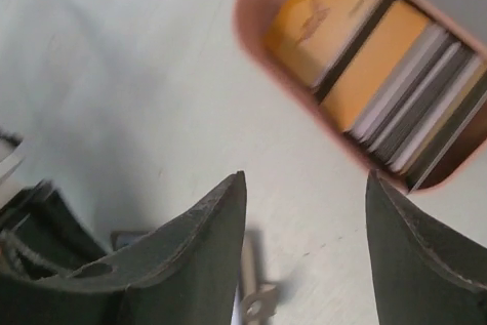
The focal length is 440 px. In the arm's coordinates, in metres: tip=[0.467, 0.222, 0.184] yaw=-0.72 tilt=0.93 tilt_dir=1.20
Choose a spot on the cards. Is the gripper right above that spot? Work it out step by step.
Cards: pixel (373, 55)
Spot straight below the gripper: (396, 152)
Error right in the image ≈ -0.017 m
Error up in the image ≈ 0.061 m
Image right, in the arm's axes = (cos(yaw), sin(yaw)) = (cos(-0.72), sin(-0.72)) = (0.752, -0.659)
Image up, in the arm's axes = (-sin(yaw), cos(yaw)) = (0.659, 0.752)
Move = error right · image right + error up · image up = -0.017 · (0.752, -0.659) + 0.061 · (0.659, 0.752) = (0.027, 0.057) m
Goal = tip + move = (0.467, 0.222) + (0.027, 0.057) = (0.494, 0.279) m
Length of the move = √(0.027² + 0.057²) = 0.063 m
Lined up (within 0.02 m)? 0.063 ≥ 0.02, so no
